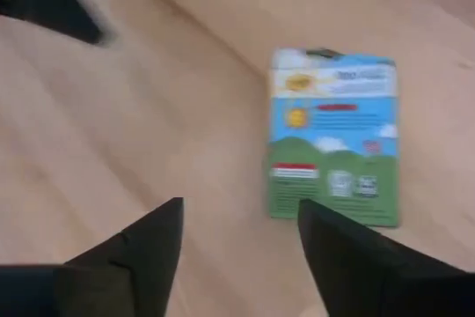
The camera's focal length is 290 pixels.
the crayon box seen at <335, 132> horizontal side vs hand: Right
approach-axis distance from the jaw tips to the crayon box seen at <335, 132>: 2.7 in
